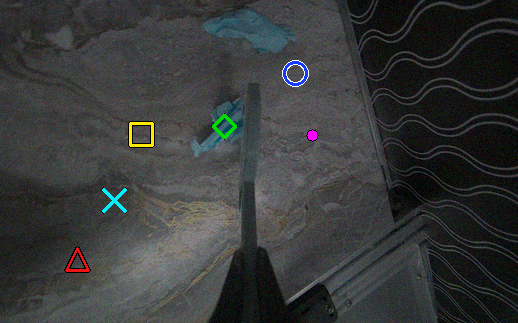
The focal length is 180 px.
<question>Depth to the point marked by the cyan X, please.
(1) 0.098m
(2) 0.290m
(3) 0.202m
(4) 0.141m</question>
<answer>(3)</answer>
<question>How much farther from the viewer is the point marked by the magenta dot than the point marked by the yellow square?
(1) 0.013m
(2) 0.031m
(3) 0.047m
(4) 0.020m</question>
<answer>(3)</answer>
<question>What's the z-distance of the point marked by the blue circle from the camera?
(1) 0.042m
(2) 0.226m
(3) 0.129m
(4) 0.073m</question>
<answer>(2)</answer>
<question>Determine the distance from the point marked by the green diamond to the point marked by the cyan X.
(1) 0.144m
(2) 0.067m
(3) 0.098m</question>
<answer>(1)</answer>
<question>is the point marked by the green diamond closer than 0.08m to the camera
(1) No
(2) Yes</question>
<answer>(1)</answer>
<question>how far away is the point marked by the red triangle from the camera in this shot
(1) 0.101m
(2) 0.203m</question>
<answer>(2)</answer>
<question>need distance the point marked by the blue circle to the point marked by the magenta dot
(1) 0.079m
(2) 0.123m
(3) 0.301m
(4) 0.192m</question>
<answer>(1)</answer>
